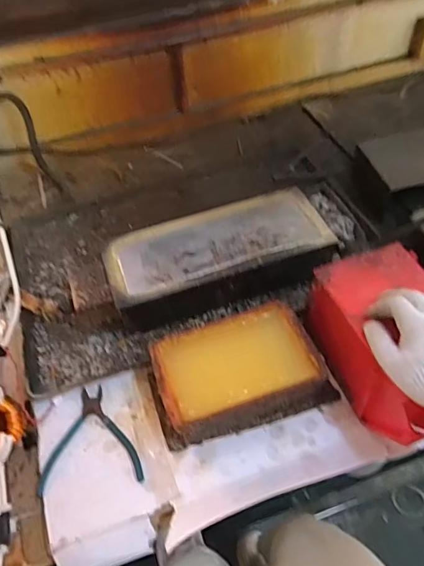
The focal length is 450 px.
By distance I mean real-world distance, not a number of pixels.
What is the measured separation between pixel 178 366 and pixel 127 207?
1.368 ft

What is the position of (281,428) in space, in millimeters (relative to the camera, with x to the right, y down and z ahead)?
(89, 186, 582)

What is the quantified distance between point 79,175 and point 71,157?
0.101m

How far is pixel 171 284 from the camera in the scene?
64.4 centimetres

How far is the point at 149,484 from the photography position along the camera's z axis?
1.796 ft

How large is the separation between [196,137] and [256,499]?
2.684ft

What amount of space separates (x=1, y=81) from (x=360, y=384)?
87.2cm

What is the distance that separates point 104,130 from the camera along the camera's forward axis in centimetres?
103.8

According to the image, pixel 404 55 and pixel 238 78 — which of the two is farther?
pixel 404 55

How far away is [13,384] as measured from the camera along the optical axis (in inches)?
24.61

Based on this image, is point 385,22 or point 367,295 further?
point 385,22

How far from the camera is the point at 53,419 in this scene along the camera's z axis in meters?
0.613

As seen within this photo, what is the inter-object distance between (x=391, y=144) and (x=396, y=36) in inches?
21.19

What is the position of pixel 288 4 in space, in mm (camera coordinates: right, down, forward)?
(168, -609, 992)

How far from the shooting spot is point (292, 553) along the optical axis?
0.585m

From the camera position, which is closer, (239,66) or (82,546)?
(82,546)

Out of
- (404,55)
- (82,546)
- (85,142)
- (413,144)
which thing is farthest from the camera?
(404,55)

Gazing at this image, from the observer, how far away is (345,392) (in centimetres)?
59.9

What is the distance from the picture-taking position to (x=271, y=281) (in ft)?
2.346

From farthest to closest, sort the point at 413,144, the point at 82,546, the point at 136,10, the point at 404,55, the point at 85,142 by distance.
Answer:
the point at 404,55
the point at 85,142
the point at 136,10
the point at 413,144
the point at 82,546

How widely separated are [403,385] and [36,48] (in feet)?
2.914

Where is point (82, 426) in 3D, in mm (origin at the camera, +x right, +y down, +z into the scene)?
(-172, 191, 603)

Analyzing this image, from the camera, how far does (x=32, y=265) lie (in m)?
0.806
